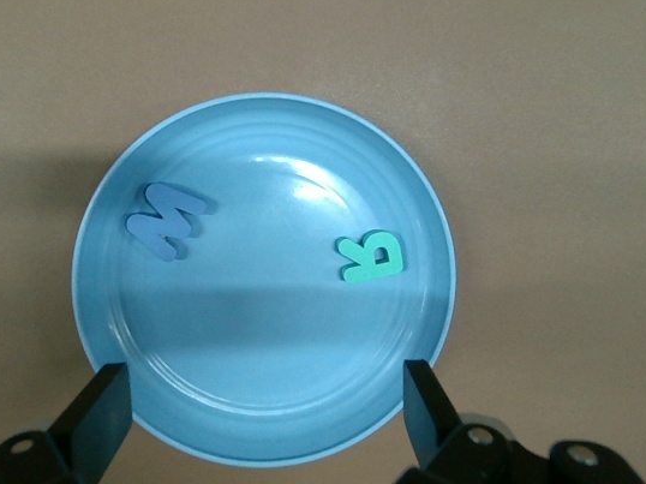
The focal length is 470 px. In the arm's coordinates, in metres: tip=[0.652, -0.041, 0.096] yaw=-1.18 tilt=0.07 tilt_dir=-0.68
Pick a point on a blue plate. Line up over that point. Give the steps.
Blue plate: pixel (264, 261)
Where the gripper would land: (266, 290)
Offset right in the image ≈ -0.001 m
Offset up in the image ≈ 0.017 m
Image right, in the arm's axes = (cos(yaw), sin(yaw)) = (cos(-1.18), sin(-1.18)) = (0.381, -0.925)
Image up, in the arm's axes = (-sin(yaw), cos(yaw)) = (0.925, 0.381)
Move = offset right × image right + offset up × image up = -0.001 × (0.381, -0.925) + 0.017 × (0.925, 0.381) = (0.015, 0.007) m
Goal = tip + move = (0.652, -0.041) + (0.015, 0.007) = (0.667, -0.034) m
Length of the move = √(0.015² + 0.007²) = 0.017 m
Already lined up (within 0.02 m)? 0.017 < 0.02, so yes
